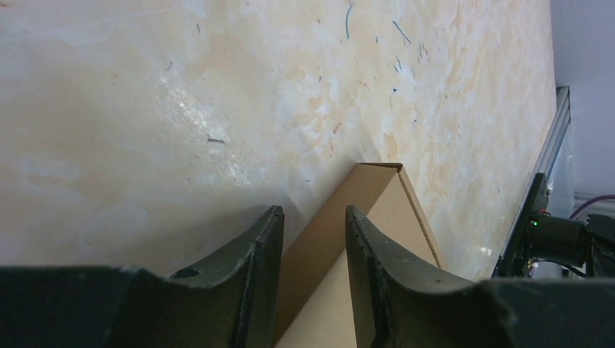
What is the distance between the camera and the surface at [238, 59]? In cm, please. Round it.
13 centimeters.
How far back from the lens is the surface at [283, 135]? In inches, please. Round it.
Roughly 6 inches.
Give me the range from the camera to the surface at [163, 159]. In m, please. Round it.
The depth is 0.12 meters.
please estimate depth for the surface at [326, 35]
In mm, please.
It's about 164 millimeters away.
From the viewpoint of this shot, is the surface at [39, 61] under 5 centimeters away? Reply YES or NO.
NO
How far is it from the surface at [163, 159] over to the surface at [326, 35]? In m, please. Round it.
Close to 0.10 meters.
